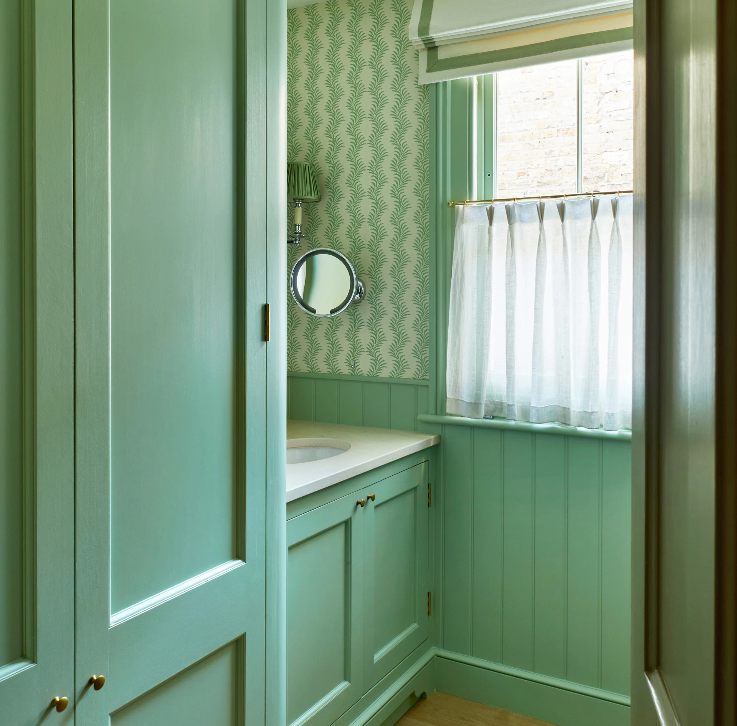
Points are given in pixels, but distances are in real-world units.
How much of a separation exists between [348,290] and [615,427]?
1.06m

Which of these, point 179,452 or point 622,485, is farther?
point 622,485

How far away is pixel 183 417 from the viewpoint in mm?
1031

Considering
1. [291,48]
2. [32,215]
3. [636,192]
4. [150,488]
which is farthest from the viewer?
[291,48]

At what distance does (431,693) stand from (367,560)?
2.55ft

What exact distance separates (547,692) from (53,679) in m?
1.85

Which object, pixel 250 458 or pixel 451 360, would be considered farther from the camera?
pixel 451 360

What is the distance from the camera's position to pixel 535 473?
222cm

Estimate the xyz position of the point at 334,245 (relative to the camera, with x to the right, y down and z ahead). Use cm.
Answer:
(-14, -47, 257)

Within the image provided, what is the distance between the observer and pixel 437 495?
240cm

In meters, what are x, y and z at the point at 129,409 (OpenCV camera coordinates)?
(-0.35, 0.07, 0.94)

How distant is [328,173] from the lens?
2.57 metres

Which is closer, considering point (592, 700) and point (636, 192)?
point (636, 192)

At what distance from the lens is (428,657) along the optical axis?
7.74 feet

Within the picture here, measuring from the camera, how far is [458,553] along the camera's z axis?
237cm

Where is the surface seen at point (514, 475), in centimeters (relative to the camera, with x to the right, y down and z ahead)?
(51, 39, 226)

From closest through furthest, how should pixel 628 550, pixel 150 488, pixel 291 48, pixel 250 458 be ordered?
1. pixel 150 488
2. pixel 250 458
3. pixel 628 550
4. pixel 291 48

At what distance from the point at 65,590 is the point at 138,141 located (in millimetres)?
626

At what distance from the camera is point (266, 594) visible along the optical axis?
122cm

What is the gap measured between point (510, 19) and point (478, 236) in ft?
2.27

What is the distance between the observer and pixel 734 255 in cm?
36

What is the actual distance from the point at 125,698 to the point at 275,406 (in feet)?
1.72

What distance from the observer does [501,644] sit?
2.30 metres
